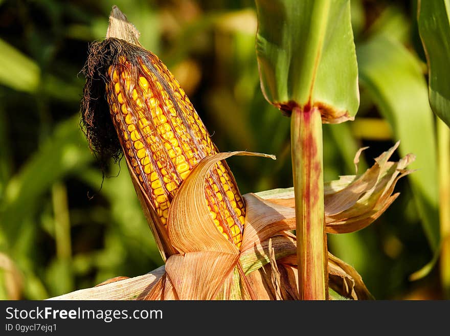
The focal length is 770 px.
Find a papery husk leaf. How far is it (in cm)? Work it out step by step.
Location: (344, 196)
Opposite edges: (248, 225), (412, 171)
Apparent size = √((412 - 248)² + (225 - 171)²) = 173 px
Real size ≈ 13.1 cm
Distance from the camera = focal length × real size / apparent size = 770 × 13.1 / 173 = 58.3 cm
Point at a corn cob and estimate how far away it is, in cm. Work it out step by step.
Location: (167, 139)
Opposite edges: (117, 58), (238, 247)
Apparent size = √((238 - 117)² + (247 - 58)²) = 224 px
Real size ≈ 16.5 cm
Distance from the camera = focal length × real size / apparent size = 770 × 16.5 / 224 = 56.7 cm
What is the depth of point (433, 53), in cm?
57.0
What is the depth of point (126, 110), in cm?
56.0
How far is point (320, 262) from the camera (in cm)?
51.3
